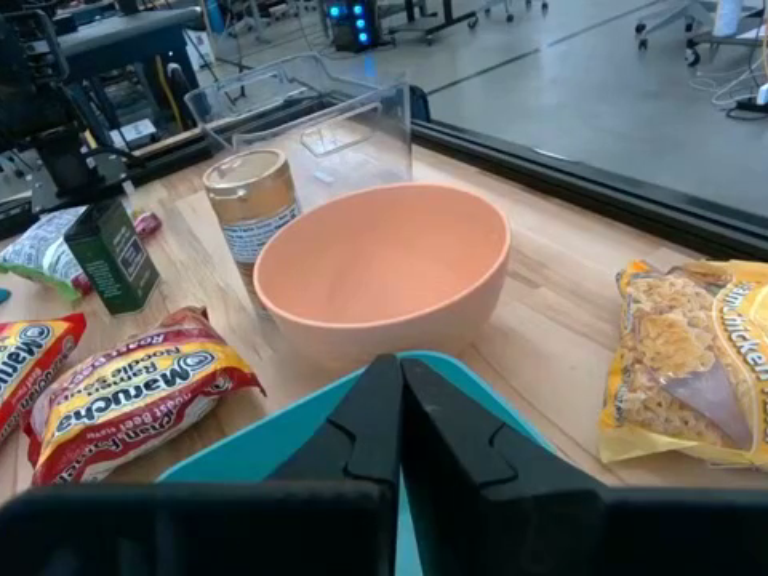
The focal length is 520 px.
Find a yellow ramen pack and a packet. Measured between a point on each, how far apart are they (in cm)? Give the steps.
Yellow ramen pack: at (733, 391), depth: about 21.8 cm
Packet: at (148, 386), depth: about 27.6 cm
Difference in the image plane: about 27.1 cm
Depth difference = 27.6 - 21.8 = 5.8 cm
Straight-line distance = sqrt(difference in the image plane^2 + depth difference^2) = sqrt(27.1^2 + 5.8^2) = 27.7 cm
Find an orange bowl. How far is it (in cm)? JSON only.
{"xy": [378, 277], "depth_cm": 36.9}
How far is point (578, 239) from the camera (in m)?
0.391
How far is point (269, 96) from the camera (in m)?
0.855
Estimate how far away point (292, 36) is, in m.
5.583
